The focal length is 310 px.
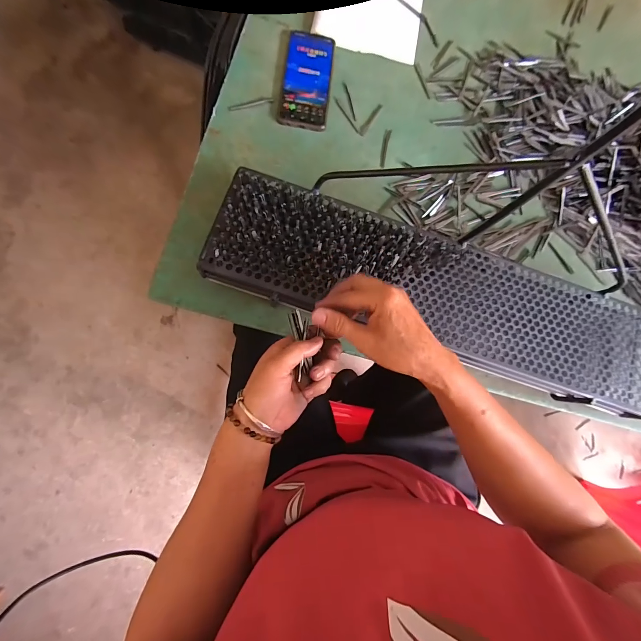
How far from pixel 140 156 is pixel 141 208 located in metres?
0.20

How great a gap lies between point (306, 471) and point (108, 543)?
2.965ft

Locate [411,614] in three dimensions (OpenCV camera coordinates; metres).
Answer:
(0.059, 0.189, 0.200)

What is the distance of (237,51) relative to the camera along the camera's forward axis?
1.595ft

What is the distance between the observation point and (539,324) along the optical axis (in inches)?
16.10

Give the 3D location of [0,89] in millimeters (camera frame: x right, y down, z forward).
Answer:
(-1060, -763, 1027)

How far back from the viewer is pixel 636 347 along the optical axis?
0.42 meters

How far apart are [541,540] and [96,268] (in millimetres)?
1179

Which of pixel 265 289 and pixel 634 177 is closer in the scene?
pixel 265 289

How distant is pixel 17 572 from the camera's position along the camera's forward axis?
0.89m

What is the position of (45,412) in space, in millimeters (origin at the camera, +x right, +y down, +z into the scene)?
(-835, 280, 941)

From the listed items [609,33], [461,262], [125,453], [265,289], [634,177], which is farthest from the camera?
[125,453]

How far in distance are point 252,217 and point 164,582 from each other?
0.37 meters

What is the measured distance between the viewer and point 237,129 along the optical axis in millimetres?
475

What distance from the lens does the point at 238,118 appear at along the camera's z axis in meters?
0.48

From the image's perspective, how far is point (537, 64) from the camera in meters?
0.53

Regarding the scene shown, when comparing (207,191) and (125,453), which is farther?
(125,453)

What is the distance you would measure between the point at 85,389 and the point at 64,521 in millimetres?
377

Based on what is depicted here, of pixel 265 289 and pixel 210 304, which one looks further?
pixel 210 304

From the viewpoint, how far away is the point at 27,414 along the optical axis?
3.010ft

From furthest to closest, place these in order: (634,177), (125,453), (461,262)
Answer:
(125,453) > (634,177) > (461,262)

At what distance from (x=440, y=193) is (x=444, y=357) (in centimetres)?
32.7

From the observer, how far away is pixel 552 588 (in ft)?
0.64
